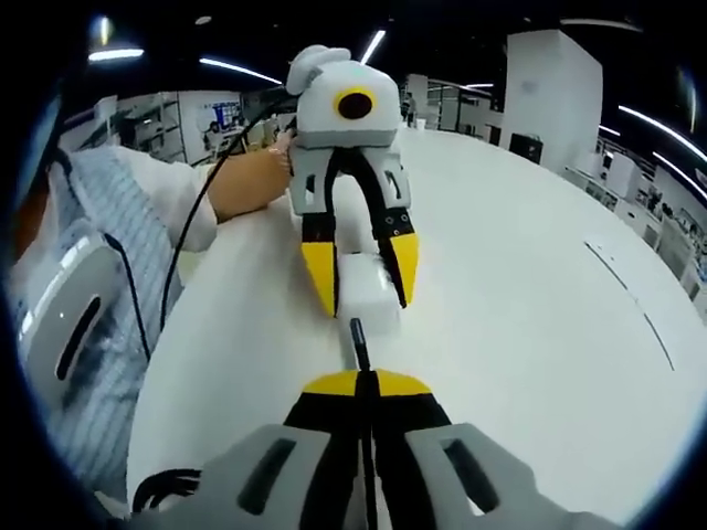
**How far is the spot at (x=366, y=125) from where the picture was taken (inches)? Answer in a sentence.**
The camera is separated from the spot at (x=366, y=125) by 5.8 in.

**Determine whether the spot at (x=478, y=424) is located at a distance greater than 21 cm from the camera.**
nope

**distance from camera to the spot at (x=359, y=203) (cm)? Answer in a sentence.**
From the lens, the spot at (x=359, y=203) is about 33.2 cm away.

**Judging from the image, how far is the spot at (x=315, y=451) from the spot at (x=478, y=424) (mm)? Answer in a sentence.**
The Euclidean distance from the spot at (x=315, y=451) to the spot at (x=478, y=424) measures 105 mm.

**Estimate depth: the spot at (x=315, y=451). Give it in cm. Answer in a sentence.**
The estimated depth of the spot at (x=315, y=451) from the camera is 4.9 cm.

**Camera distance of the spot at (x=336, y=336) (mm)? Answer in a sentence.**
In camera coordinates, the spot at (x=336, y=336) has a depth of 156 mm.

